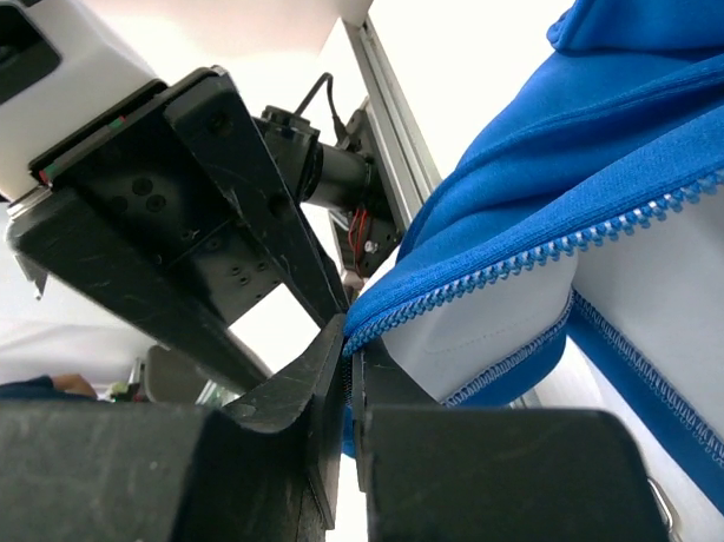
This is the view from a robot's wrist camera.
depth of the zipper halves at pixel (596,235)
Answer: 95 mm
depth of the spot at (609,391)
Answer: 228 mm
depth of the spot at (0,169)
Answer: 130 mm
